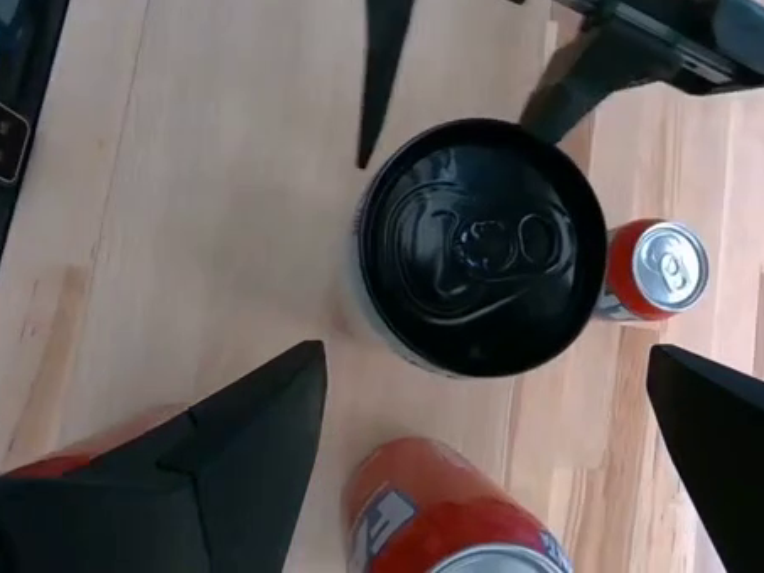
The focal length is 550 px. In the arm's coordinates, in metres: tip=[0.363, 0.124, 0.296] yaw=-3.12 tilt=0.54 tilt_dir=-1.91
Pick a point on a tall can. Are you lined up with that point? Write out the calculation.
Tall can: at (660, 263)
Where the gripper would land: (404, 353)
Error right in the picture ≈ 0.158 m
Error up in the picture ≈ 0.055 m
Picture right, in the arm's axes = (cos(yaw), sin(yaw)) = (cos(-3.12), sin(-3.12)) = (-1.000, -0.022)
Picture up, in the arm's axes = (-sin(yaw), cos(yaw)) = (0.022, -1.000)
Move = error right × picture right + error up × picture up = 0.158 × (-1.000, -0.022) + 0.055 × (0.022, -1.000) = (-0.157, -0.058) m
New position = tip + move = (0.363, 0.124) + (-0.157, -0.058) = (0.206, 0.066) m
Length of the move = √((-0.157)² + (-0.058)²) = 0.167 m
Lined up (within 0.02 m)? 0.167 ≥ 0.02, so no
